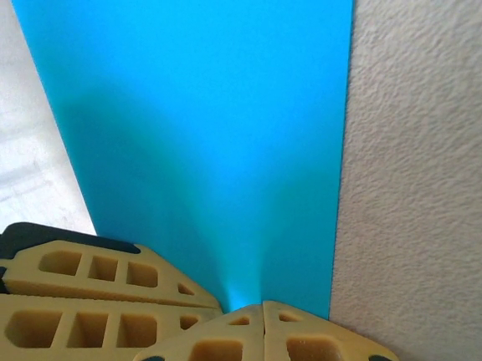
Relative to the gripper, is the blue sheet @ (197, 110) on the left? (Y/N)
Y
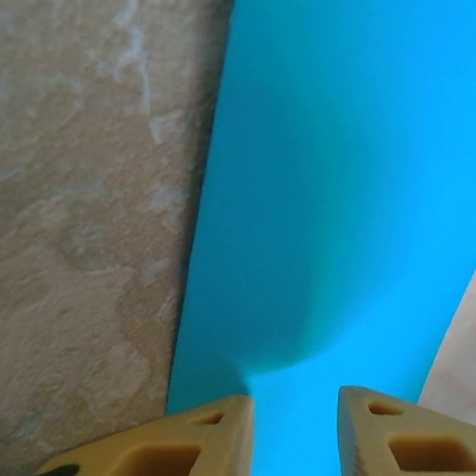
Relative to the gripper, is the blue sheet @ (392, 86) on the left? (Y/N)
N
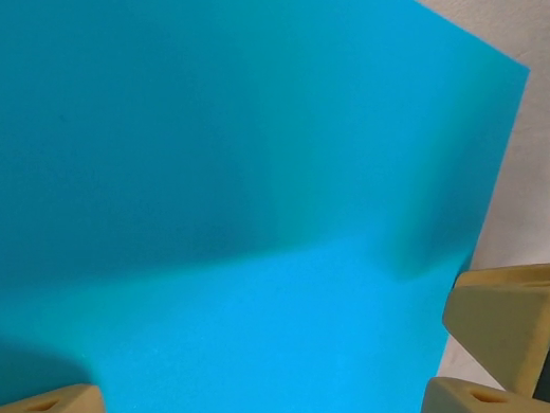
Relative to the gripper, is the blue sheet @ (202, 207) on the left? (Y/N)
Y
